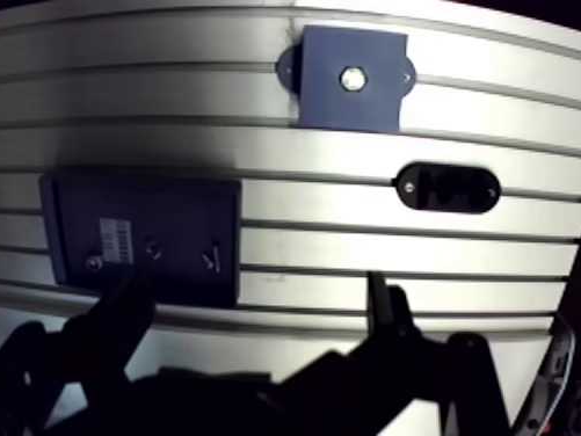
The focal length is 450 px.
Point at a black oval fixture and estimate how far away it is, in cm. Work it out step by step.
Position in the image: (448, 188)
Endpoints: (445, 210), (448, 165)
Size in pixels = sqrt((448 - 445)**2 + (210 - 165)**2) = 45 px
Real size ~ 4.3 cm
Distance from the camera = focal length * real size / size in pixels = 450 * 4.3 / 45 = 43.0 cm
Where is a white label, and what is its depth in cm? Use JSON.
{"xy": [115, 227], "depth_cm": 41.5}
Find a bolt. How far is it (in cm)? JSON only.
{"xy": [353, 74], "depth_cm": 30.4}
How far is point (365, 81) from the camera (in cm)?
30.6
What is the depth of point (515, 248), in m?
0.450
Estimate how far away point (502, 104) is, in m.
0.383
